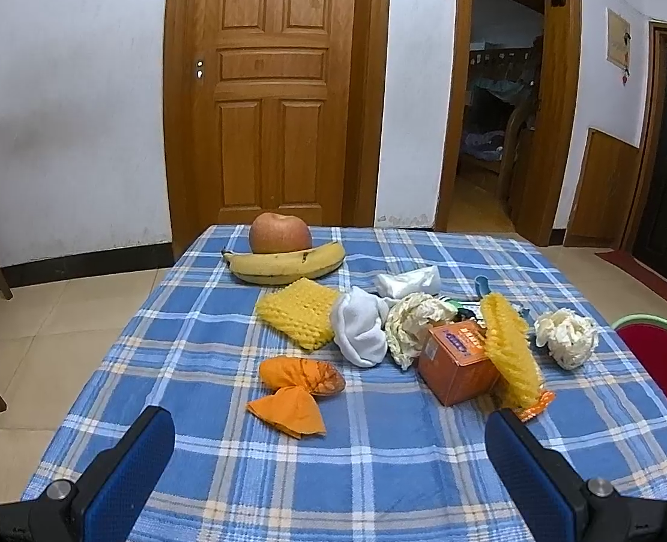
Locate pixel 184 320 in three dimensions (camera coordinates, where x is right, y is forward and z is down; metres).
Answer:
(-0.147, 0.340, 0.046)

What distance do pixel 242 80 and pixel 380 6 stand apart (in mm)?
746

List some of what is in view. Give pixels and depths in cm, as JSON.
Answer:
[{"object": "orange wrapper", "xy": [298, 390], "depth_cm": 24.2}]

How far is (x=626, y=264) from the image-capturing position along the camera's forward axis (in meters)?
2.13

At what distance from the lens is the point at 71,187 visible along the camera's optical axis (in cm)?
135.7

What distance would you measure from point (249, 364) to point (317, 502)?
0.449 feet

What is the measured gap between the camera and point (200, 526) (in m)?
0.16

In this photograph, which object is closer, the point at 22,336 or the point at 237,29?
the point at 22,336

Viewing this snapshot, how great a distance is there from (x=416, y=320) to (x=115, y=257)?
170.0 cm

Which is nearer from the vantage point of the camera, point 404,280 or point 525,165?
point 404,280

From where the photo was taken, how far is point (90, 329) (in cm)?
121.0

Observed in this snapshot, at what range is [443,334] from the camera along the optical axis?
0.864ft

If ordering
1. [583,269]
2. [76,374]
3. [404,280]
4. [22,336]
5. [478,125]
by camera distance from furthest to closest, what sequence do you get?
[478,125] > [583,269] > [22,336] > [76,374] > [404,280]

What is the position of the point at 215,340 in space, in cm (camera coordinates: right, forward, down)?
(-10.5, 31.4, 6.0)

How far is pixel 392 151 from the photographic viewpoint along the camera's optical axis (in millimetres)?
1708

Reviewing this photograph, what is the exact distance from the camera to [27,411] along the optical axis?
807mm

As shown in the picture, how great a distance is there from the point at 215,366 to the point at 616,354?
1.345 feet

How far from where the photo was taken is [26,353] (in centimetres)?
103.1
